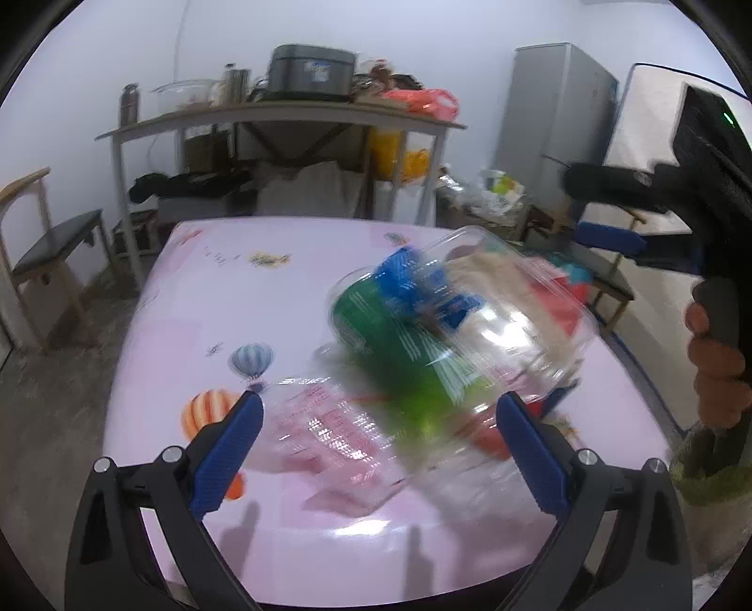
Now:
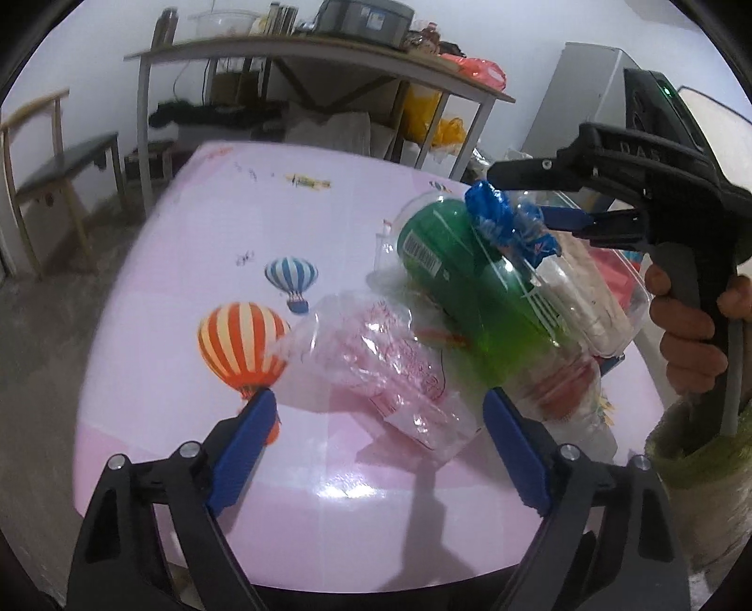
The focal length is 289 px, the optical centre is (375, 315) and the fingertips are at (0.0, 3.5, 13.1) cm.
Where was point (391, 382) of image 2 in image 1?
[323, 447]
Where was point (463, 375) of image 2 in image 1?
[389, 432]
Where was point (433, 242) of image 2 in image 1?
[356, 321]
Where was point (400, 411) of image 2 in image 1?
[331, 470]
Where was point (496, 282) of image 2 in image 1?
[401, 353]
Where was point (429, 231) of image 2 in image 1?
[352, 312]
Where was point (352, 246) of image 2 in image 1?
[305, 320]
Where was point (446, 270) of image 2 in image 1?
[369, 345]
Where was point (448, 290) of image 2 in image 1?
[372, 362]
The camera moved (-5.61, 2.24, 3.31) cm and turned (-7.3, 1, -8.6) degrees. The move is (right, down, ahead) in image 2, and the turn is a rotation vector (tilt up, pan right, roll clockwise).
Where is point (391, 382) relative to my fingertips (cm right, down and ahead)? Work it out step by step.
Match in image 1: (323, 447)
Lens distortion: too large to triangulate
Depth by eye ≈ 14.3 cm
Right of the camera = (x - centre x) * depth / focal length = (391 - 375) * 14.3 / 289 = 0.8 cm
Down from the camera = (y - centre y) * depth / focal length = (382 - 315) * 14.3 / 289 = 3.3 cm
From the fingertips = (right, down, depth) - fingertips = (0.8, 3.3, 14.3) - (0.0, 3.5, 13.1) = (0.8, -0.2, 1.2) cm
Between the fingers? maybe
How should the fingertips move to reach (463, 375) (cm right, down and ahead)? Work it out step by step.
Match in image 1: (389, 432)
Lens distortion: small
With the camera's turn undone = (389, 432) rotated by (7.3, -1, 8.6) degrees = (369, 392)
Parallax in x = 369 - 463 = -94 px
Pixels from centre = 369 - 375 = -6 px
Depth = (focal length * move right - pixels from centre * move ahead) / parallax = (289 * (-5.61) - (-6) * 3.31) / (-94) = (-1621.29 - (-19.86)) / (-94) = -1601.43 / (-94) = 17.0 cm
Right of the camera ≈ 5.4 cm
Down from the camera ≈ 3.7 cm
From the fingertips = (right, down, depth) - fingertips = (5.4, 3.7, 17.0) - (0.0, 3.5, 13.1) = (5.4, 0.2, 3.9) cm
Between the fingers? no
